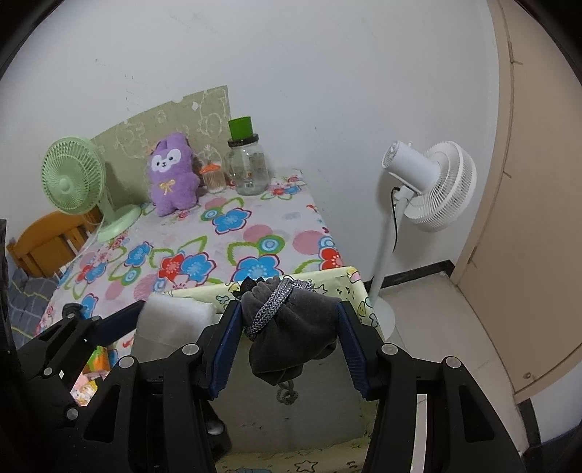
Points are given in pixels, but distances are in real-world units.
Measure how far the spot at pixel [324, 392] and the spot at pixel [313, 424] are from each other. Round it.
0.04 m

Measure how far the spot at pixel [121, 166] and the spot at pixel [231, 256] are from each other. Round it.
0.55 m

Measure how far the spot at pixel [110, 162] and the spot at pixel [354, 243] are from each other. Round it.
0.96 m

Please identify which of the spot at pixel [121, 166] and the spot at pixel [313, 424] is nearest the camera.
the spot at pixel [313, 424]

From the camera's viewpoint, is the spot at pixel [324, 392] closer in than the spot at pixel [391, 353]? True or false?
false

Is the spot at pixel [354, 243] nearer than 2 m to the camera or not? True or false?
true

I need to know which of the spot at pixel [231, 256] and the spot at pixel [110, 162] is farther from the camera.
the spot at pixel [110, 162]

